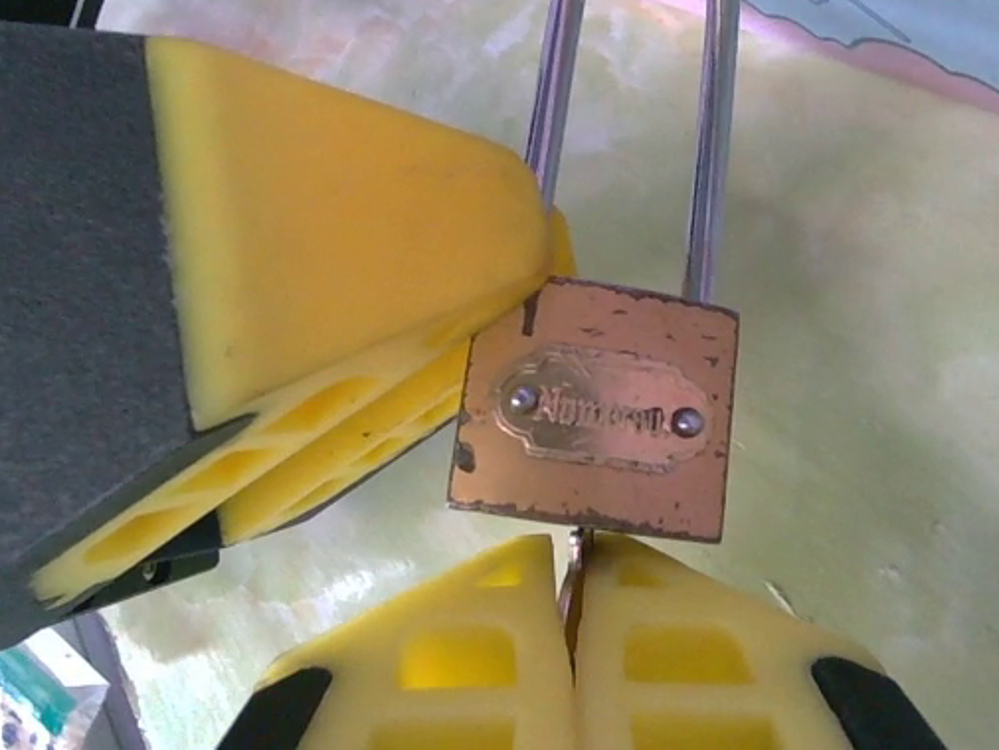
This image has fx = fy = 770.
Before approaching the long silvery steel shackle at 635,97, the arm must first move 0.5 inches to the right and 1.6 inches up.
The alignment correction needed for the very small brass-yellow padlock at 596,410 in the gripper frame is 0.1 inches to the right and 1.0 inches up.
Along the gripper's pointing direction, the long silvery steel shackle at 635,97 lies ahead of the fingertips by 3.2 inches.
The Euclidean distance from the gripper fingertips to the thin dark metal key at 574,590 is 0.6 inches.
